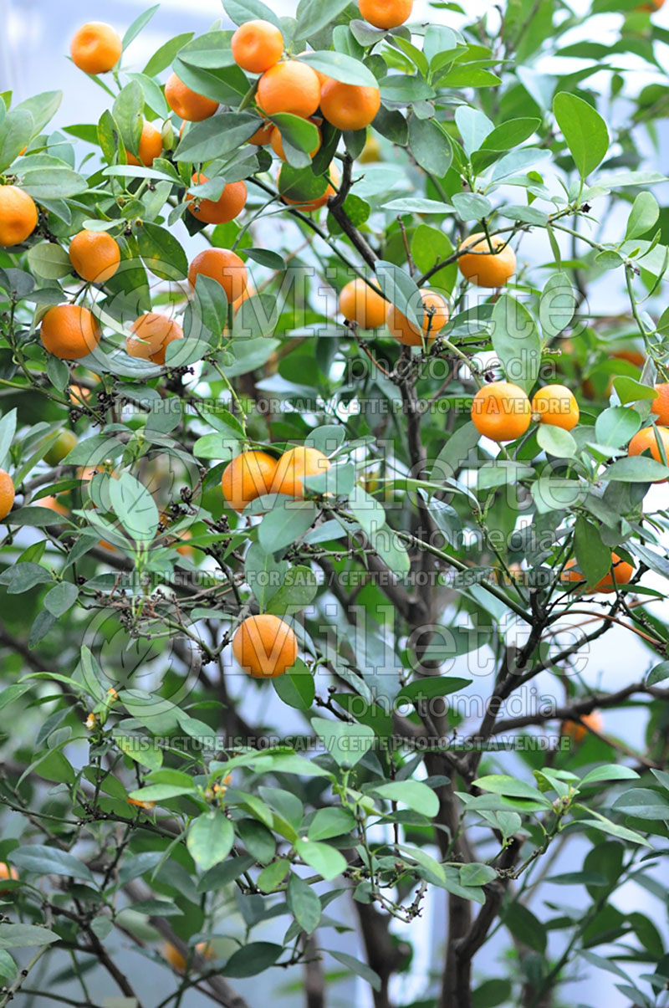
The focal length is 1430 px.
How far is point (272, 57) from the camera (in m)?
0.865
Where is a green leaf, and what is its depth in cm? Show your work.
Position in the image: (516, 342)
Edge pixels: (505, 294), (528, 391)
Span in pixels = sqrt((528 - 505)^2 + (391 - 294)^2) = 100 px
Real span ≈ 6.2 cm
Depth = focal length * real span / span in pixels = 1430 * 6.2 / 100 = 88.7 cm
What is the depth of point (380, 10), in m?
0.902
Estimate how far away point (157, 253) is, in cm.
97.7
